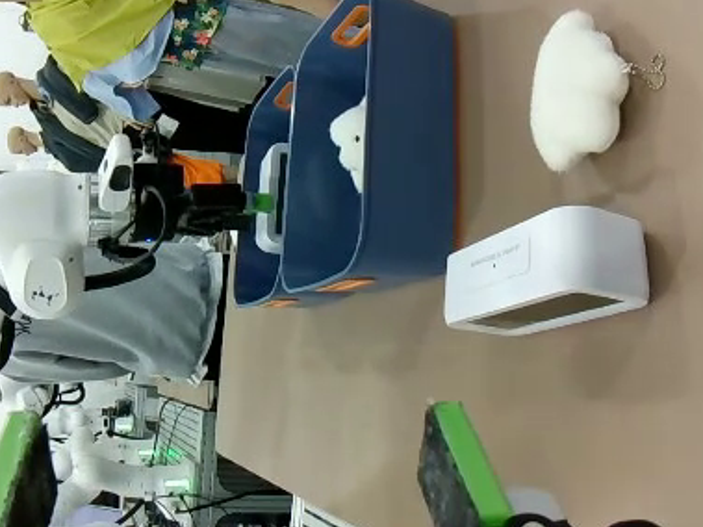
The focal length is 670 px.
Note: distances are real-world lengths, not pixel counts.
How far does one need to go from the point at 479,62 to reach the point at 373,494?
0.428 m

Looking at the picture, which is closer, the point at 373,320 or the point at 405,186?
the point at 405,186

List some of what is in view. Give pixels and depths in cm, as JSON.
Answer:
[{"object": "clock", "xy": [546, 269], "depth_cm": 35.6}]

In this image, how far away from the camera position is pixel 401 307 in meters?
0.658

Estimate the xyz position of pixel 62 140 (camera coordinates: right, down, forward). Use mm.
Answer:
(-1351, -576, 2911)

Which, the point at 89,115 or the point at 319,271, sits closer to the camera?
the point at 319,271

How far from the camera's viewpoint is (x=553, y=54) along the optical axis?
41.4 cm

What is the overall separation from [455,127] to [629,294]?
10.91 inches

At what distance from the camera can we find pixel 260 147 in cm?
91.5

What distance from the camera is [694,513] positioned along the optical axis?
314 millimetres

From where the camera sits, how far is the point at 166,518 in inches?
83.12

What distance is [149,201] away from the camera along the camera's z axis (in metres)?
0.736

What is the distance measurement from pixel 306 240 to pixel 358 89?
0.625ft

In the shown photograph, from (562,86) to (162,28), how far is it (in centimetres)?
192.3

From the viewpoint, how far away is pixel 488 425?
1.644 ft

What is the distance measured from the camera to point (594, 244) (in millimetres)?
349

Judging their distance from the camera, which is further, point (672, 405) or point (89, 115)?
point (89, 115)

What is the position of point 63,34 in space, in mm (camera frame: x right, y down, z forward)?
(-941, -757, 1987)
